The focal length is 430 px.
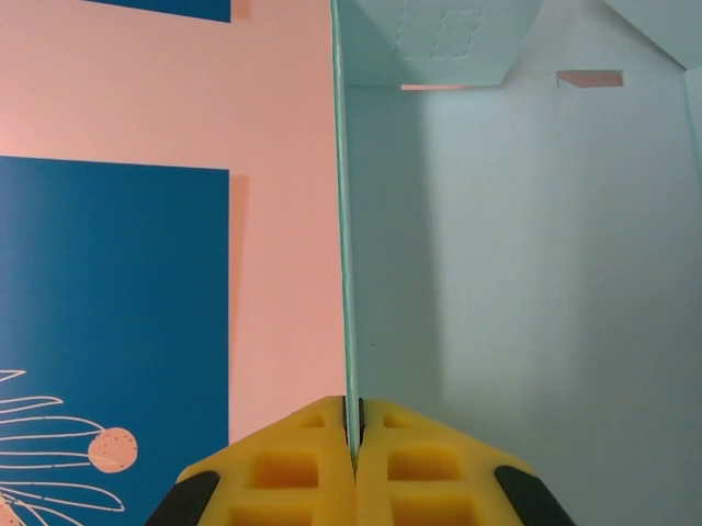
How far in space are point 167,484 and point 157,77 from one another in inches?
13.16

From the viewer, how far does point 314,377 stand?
384mm

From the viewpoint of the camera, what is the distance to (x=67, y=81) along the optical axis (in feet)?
1.08

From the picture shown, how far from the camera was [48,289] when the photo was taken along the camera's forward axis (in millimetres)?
329

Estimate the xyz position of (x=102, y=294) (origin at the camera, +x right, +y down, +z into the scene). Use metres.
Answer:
(-0.197, 0.025, 0.339)

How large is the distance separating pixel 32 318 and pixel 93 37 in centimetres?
22.3

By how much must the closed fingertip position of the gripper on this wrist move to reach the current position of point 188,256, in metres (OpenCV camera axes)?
(-0.137, -0.039, 0.262)

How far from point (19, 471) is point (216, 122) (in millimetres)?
312

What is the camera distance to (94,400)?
33.8 centimetres

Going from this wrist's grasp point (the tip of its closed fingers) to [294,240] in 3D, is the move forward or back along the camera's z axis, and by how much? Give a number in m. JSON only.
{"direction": "forward", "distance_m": 0.284}

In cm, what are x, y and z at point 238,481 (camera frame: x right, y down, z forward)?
(-1.6, 3.2, 6.2)

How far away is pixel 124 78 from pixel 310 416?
0.36 meters

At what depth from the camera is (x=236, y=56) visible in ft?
1.19

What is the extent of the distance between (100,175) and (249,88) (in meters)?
0.14

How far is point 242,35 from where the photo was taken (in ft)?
1.19

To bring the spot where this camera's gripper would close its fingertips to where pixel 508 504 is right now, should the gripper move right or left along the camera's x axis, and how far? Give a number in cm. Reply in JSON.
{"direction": "right", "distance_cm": 1.9}

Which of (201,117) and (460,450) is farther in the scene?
(201,117)

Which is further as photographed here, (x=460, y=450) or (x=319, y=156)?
(x=319, y=156)

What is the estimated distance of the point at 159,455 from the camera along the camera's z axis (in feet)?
1.15

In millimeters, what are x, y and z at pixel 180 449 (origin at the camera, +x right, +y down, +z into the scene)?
(-142, 156, 355)

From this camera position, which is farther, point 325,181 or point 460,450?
point 325,181

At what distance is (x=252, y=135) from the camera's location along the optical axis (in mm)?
367

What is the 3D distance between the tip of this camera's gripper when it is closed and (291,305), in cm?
29.0

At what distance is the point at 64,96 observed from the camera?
0.33 meters

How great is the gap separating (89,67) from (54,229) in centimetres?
13.0
